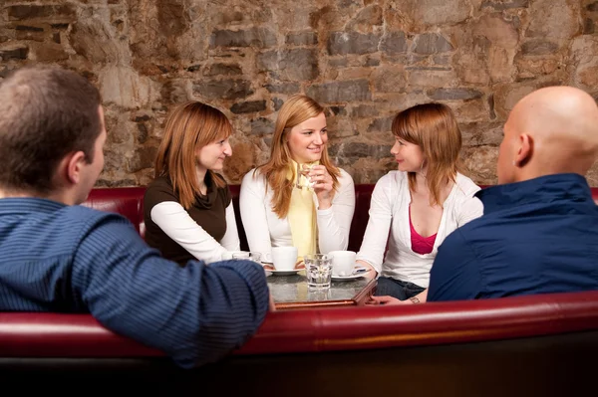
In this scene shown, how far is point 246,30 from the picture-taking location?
449cm

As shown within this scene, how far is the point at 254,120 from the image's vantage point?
4.57 metres

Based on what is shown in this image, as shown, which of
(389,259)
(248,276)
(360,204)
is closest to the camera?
(248,276)

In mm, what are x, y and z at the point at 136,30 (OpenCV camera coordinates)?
(-1148, -1186, 4566)

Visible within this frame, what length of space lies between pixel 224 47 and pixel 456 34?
1.58m

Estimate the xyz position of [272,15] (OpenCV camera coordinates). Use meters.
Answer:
(-0.18, -1.26, 4.45)

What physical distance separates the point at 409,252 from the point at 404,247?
0.11 ft

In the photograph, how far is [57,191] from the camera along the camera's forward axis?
1359mm

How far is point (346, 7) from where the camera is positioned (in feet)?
14.3

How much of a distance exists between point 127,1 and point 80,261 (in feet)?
12.3

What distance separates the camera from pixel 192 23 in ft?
14.9

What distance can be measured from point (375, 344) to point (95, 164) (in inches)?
27.8

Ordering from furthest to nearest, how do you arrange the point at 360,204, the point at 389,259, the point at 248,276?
the point at 360,204 > the point at 389,259 > the point at 248,276

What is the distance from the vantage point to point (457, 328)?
4.18 feet

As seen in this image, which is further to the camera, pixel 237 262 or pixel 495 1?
pixel 495 1

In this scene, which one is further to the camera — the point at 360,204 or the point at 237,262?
the point at 360,204

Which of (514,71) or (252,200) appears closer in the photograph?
(252,200)

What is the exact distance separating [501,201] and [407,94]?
2.83 meters

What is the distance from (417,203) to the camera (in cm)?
322

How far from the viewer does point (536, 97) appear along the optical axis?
175 cm

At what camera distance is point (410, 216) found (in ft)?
10.5

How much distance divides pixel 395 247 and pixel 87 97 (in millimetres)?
2148

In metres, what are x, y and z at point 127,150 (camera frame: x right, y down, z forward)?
(-1.25, -0.35, 4.71)
